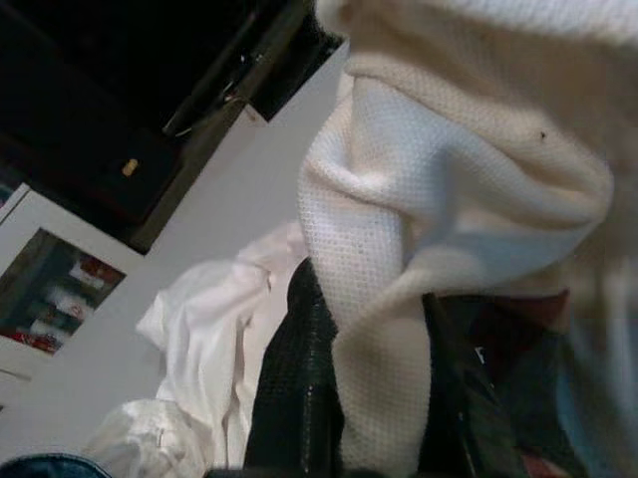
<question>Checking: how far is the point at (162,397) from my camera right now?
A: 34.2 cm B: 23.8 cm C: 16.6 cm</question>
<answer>A</answer>
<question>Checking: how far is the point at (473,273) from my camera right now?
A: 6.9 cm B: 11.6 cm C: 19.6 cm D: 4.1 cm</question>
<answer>A</answer>
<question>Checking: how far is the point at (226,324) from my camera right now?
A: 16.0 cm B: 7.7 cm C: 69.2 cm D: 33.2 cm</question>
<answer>D</answer>
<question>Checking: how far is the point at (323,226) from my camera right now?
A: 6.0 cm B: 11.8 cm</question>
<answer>A</answer>
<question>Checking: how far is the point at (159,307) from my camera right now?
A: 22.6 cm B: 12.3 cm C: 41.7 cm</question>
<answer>C</answer>
